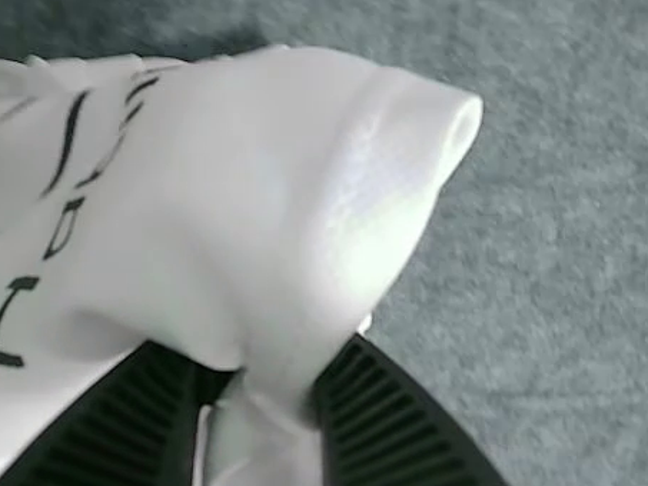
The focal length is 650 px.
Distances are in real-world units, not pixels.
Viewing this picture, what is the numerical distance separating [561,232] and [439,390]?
0.069m

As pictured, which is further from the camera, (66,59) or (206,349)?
(66,59)

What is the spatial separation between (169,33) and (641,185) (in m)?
0.170

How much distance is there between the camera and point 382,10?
0.214 m

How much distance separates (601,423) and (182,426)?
18.4cm

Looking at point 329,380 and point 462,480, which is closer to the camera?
point 462,480

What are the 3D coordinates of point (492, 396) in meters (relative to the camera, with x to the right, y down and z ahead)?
(0.058, 0.053, 0.231)

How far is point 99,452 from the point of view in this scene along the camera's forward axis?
89mm

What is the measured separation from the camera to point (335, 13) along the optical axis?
21.2cm

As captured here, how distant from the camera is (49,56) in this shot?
8.10 inches

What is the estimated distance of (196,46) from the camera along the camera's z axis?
21.0cm

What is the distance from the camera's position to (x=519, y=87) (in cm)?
22.1

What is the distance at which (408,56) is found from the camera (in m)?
0.216

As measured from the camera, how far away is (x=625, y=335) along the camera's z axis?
0.763 feet

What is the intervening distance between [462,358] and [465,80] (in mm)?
95

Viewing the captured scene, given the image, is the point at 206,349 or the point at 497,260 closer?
the point at 206,349

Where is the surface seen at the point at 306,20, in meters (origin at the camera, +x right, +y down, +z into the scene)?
(-0.006, -0.074, 0.212)

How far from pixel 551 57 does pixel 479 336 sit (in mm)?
99

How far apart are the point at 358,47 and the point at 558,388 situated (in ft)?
0.449

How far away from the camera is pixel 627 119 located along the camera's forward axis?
0.739 feet

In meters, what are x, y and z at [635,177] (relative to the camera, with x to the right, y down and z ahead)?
(0.109, -0.023, 0.228)

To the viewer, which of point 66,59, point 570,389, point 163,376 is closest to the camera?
point 163,376

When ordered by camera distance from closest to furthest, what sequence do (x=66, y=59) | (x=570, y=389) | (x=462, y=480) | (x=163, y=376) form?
(x=462, y=480) < (x=163, y=376) < (x=66, y=59) < (x=570, y=389)
